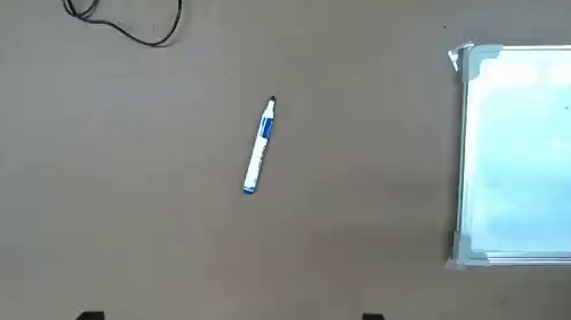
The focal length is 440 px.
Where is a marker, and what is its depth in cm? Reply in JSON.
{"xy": [269, 115], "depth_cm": 59.1}
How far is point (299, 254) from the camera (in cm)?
62.0
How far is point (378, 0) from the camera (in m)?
0.578
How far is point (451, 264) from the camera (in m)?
0.612
